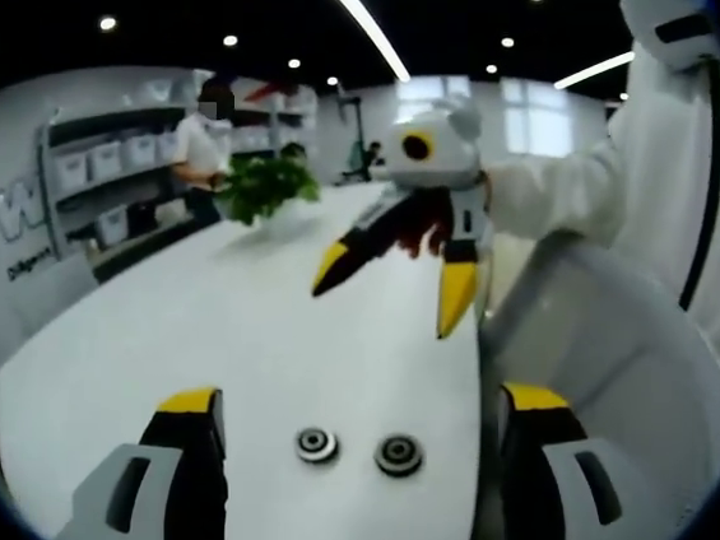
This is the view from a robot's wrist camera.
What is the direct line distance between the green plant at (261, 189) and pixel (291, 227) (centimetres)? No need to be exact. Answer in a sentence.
The segment joining the green plant at (261, 189) and pixel (291, 227) has a length of 18 cm.
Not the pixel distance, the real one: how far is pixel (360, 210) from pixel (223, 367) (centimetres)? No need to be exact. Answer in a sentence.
distance from pixel (360, 210) to pixel (223, 367) is roughly 91 cm
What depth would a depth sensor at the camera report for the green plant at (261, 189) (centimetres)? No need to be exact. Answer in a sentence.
The scene depth at the green plant at (261, 189) is 78 cm.
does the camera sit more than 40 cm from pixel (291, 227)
Yes
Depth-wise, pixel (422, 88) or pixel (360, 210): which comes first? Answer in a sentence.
Between pixel (422, 88) and pixel (360, 210), the lens is nearest to pixel (360, 210).
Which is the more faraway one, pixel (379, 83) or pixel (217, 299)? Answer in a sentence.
When pixel (379, 83) and pixel (217, 299) are compared by camera distance, the farther is pixel (379, 83).
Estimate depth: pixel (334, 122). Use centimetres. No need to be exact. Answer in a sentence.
From the viewpoint of this photo, pixel (334, 122) is 466 cm away.
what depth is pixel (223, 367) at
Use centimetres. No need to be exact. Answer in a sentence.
The z-distance from the camera to pixel (223, 367) is 35 cm.
